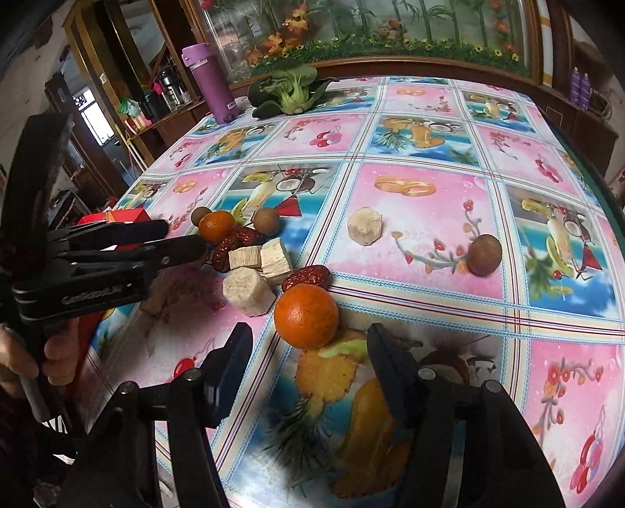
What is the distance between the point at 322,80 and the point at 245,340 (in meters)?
0.43

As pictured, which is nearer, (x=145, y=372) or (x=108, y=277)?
(x=108, y=277)

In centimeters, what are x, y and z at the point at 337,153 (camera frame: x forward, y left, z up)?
(24.3, -3.0, 12.2)

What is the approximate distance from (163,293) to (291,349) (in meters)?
0.13

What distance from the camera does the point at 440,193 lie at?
0.17 meters

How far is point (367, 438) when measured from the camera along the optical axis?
93 millimetres

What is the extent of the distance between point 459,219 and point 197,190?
297 mm

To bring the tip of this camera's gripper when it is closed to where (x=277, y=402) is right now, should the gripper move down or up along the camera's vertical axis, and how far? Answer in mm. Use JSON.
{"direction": "down", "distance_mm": 39}

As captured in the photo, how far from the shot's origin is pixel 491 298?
0.12 meters

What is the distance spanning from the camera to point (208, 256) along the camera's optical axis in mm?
195

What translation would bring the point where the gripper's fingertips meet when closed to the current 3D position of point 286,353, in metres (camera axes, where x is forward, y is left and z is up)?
(0.003, 0.015, -0.015)

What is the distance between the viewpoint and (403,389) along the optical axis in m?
0.06

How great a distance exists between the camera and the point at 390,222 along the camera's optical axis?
0.558 ft

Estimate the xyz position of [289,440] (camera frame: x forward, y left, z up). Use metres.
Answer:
(0.100, 0.011, -0.092)

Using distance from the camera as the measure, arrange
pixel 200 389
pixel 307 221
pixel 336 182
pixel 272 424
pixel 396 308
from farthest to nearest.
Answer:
pixel 336 182 > pixel 307 221 > pixel 396 308 > pixel 272 424 > pixel 200 389

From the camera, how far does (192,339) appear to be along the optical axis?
0.15 metres

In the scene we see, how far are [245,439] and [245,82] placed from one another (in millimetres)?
1518

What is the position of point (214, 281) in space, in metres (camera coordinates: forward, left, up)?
(0.179, 0.075, -0.013)

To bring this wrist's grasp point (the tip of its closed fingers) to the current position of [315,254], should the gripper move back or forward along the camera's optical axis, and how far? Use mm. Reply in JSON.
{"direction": "forward", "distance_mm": 41}

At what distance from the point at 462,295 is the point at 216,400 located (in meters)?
0.14

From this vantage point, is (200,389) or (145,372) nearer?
(200,389)

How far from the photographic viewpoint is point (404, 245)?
0.511 ft

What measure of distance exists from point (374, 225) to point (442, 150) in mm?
150

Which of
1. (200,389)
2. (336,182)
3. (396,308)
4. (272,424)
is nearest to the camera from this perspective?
(200,389)

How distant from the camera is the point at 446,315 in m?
0.12

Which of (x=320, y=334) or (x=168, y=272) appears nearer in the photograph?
(x=320, y=334)

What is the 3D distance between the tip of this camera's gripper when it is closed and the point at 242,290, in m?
0.05
